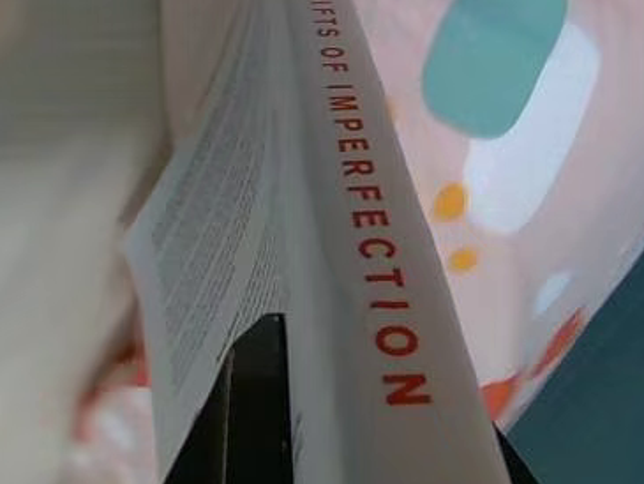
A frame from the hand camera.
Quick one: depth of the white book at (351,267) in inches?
The white book at (351,267) sits about 3 in away.

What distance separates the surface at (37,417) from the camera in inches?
It's roughly 10 in from the lens.

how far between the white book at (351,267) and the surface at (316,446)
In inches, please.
~1 in

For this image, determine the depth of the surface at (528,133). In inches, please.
Its depth is about 9 in.

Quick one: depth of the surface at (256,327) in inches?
Somewhere near 4 in.

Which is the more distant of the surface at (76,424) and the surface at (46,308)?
The surface at (76,424).

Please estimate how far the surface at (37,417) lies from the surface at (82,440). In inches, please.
I'd say 1 in.

